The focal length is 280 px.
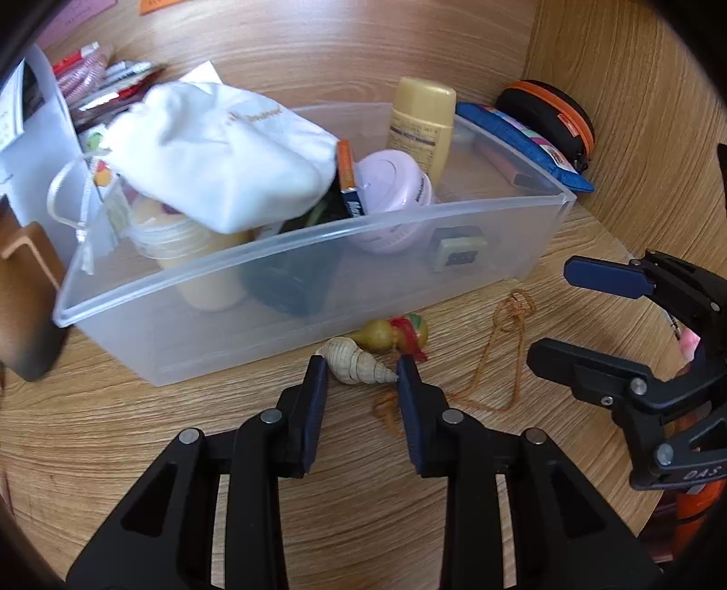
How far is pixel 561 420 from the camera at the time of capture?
0.386 feet

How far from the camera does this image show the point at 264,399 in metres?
0.119

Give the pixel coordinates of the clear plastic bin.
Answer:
(318, 313)

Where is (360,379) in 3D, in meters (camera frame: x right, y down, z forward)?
(-0.001, 0.038, 0.120)

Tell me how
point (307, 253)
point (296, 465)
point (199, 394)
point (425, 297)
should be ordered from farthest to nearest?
point (425, 297) > point (199, 394) > point (307, 253) > point (296, 465)

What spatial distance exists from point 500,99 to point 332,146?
0.335 metres

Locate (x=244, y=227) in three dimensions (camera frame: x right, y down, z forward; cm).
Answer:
(-3.8, -2.1, 8.0)

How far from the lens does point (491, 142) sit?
164mm

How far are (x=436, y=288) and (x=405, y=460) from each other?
0.088 meters

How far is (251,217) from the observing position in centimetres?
7.8

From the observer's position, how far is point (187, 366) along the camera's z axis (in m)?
0.110

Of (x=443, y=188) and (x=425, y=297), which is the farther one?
(x=443, y=188)

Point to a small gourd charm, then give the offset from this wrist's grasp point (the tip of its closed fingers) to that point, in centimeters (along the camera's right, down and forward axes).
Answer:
[395,335], offset (1.5, -1.5, 0.0)

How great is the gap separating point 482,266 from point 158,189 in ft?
0.513

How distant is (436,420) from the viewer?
7.7cm

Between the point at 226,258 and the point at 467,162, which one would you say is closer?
the point at 226,258

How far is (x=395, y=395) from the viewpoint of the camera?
0.127 meters

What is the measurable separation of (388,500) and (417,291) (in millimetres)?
101

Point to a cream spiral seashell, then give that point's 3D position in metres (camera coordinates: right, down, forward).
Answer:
(357,364), at (-0.003, 0.031, 0.120)

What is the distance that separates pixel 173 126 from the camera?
71 mm
